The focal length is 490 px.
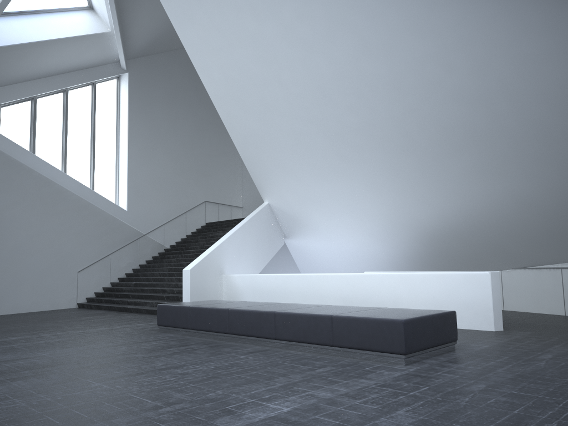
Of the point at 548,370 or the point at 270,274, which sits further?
the point at 270,274

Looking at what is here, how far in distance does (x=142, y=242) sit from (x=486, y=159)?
1470 cm

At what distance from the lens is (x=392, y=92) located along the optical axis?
10.5 metres

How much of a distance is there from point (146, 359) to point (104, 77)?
1543 cm

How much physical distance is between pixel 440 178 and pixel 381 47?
364 cm

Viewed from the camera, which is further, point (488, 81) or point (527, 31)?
point (488, 81)

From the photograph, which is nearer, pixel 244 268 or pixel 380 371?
pixel 380 371

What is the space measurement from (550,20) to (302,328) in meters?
6.00

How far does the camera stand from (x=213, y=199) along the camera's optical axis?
25.3 m

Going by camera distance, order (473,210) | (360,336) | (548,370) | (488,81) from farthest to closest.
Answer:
(473,210), (488,81), (360,336), (548,370)

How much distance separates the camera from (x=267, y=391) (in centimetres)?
504

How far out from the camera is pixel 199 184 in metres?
24.4

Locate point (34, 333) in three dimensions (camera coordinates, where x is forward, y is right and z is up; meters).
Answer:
(10.34, -5.25, -2.53)

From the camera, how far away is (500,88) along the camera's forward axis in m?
8.90

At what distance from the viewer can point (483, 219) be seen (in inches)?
471

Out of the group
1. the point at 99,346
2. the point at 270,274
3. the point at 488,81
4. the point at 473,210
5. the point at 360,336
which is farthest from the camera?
the point at 270,274

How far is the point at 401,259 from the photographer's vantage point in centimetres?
1592

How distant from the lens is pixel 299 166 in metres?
15.2

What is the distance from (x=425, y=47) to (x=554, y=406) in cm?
685

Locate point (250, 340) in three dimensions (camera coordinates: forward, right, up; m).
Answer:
(8.14, -0.55, -2.12)

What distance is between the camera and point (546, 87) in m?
8.38

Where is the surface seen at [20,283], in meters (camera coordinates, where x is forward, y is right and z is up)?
(15.85, -8.48, -2.28)

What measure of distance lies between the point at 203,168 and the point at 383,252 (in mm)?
11803
